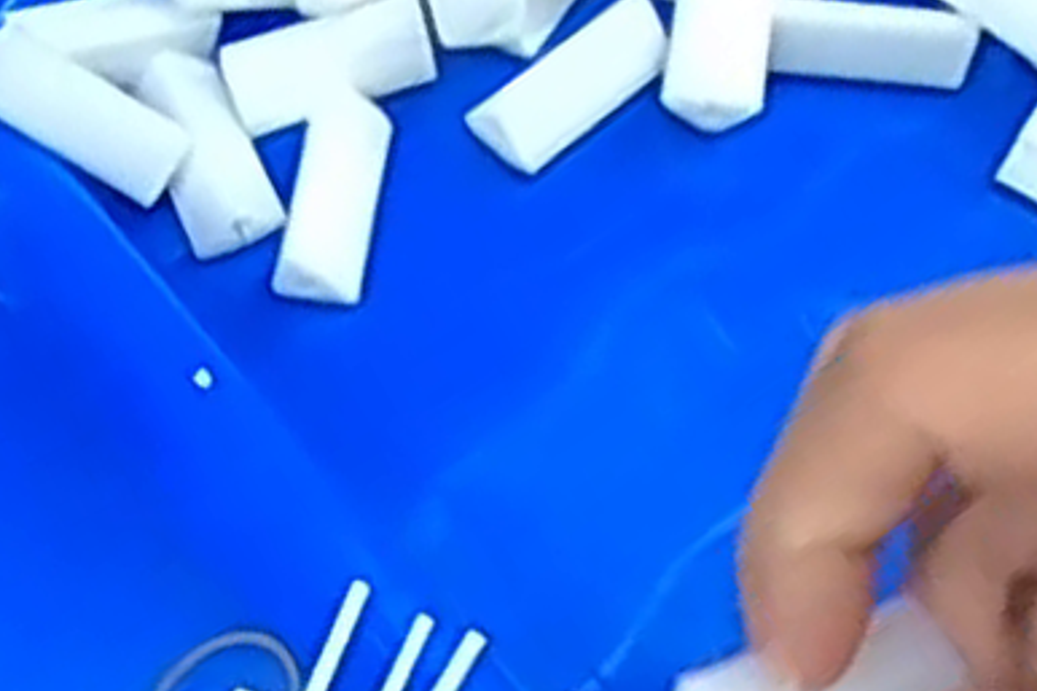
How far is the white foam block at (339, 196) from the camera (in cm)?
39.2
